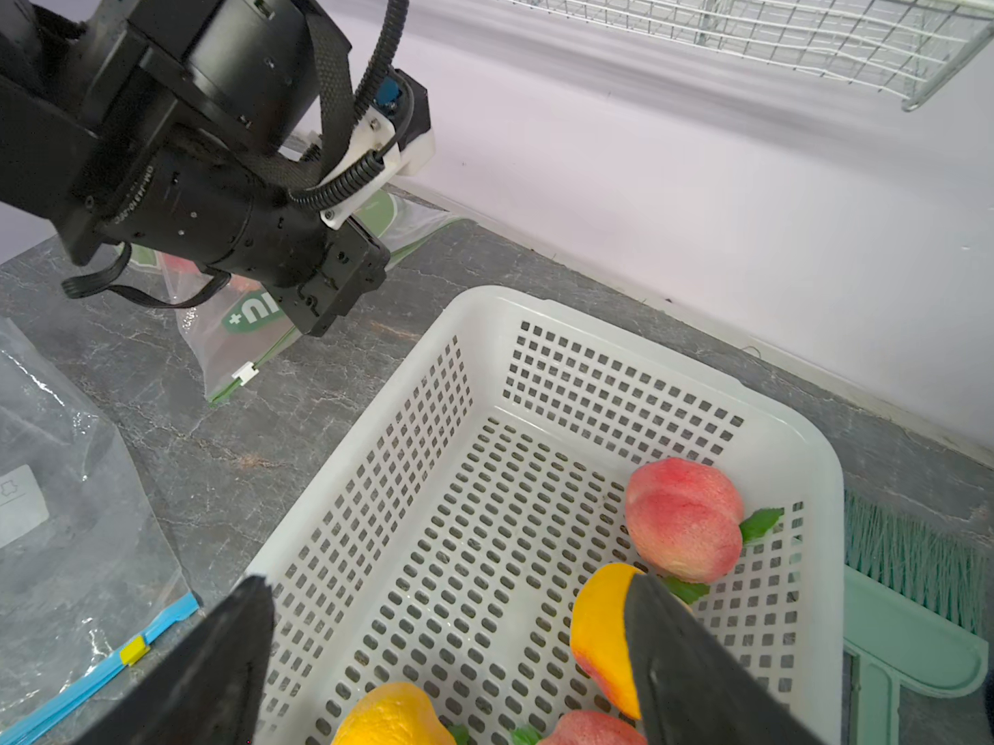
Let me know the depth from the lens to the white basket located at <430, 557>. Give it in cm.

34.0

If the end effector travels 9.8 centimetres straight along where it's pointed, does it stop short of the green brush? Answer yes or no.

Yes.

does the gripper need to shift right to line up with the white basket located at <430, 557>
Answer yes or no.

No.

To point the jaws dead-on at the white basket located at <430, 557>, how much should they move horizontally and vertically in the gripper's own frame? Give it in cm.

left 1.3, down 19.5

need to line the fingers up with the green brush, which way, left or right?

right

